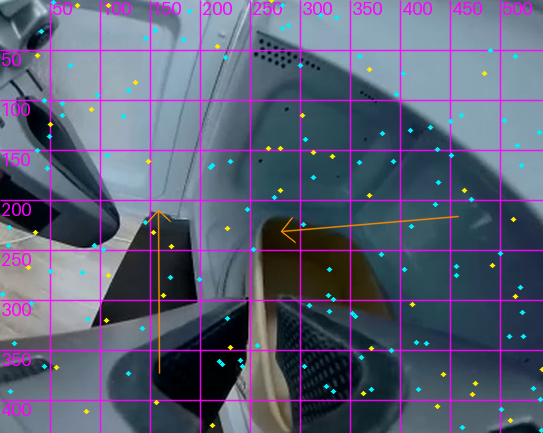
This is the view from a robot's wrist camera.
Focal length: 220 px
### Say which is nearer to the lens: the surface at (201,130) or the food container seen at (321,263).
the surface at (201,130)

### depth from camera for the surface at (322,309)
3.8 in

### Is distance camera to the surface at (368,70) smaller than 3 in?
yes

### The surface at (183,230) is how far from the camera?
10.2 in

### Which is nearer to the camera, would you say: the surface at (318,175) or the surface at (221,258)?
the surface at (221,258)

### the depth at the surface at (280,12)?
3.8 in

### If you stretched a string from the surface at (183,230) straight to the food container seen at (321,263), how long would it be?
6.3 in

